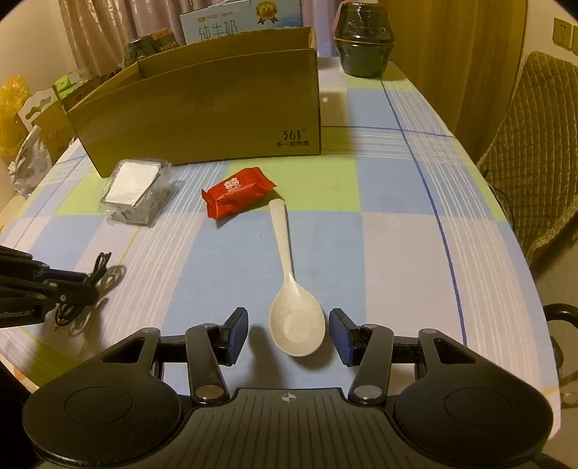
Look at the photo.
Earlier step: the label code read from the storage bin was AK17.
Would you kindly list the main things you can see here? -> I can see a white spoon, a red packet, a clear container with a white top, a large brown box, a dark jar, a woven chair and black gripper parts.
Please determine how far apart the red packet at (237,191) and the spoon at (294,318) are. Use a full sentence. -> Going straight from the red packet at (237,191) to the spoon at (294,318) covers 141 mm.
What distance is the red packet at (237,191) from the camera at? Use a full sentence. -> In camera coordinates, the red packet at (237,191) has a depth of 243 mm.
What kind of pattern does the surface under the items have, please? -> Large pastel checks with stripes.
If you measured straight from the spot at (100,345) to the spot at (348,70) with a ruler, what would you get? Use a full sentence. -> The direct distance between the spot at (100,345) and the spot at (348,70) works out to 630 mm.
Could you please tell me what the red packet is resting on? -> The checked tablecloth.
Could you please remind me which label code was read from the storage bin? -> The label code read from the storage bin was AK17.
